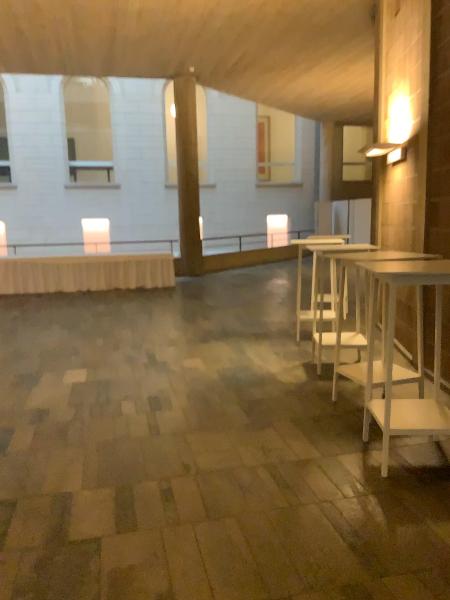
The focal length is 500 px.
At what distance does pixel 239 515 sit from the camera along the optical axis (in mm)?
2514

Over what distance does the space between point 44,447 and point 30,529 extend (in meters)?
0.89

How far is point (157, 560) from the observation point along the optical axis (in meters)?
2.21

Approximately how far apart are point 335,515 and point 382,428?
0.65 metres

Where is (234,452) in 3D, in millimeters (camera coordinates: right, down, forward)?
(65, 1001, 3178)

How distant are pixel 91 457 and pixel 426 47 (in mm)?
4163

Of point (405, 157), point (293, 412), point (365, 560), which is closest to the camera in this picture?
point (365, 560)

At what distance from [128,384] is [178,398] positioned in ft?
1.92

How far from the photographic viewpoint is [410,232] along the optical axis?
15.4ft

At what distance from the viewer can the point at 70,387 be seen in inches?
174

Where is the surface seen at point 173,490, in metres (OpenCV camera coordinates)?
(-0.28, 1.07, 2.75)

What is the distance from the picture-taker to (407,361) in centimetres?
381

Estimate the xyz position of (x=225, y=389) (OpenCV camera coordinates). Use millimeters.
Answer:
(8, 824, 4344)

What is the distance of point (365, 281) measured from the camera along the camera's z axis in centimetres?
330

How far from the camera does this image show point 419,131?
4.46 m

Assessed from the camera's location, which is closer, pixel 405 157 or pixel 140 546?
pixel 140 546

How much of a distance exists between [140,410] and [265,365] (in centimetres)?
148

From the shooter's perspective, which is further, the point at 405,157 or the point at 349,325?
the point at 405,157

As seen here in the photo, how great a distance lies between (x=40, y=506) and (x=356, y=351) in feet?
8.08

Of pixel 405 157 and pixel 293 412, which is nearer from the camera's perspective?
pixel 293 412

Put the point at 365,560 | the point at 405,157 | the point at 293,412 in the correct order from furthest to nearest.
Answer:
the point at 405,157, the point at 293,412, the point at 365,560

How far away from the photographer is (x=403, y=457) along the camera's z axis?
3.05 meters

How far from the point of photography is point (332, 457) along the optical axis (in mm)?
3100
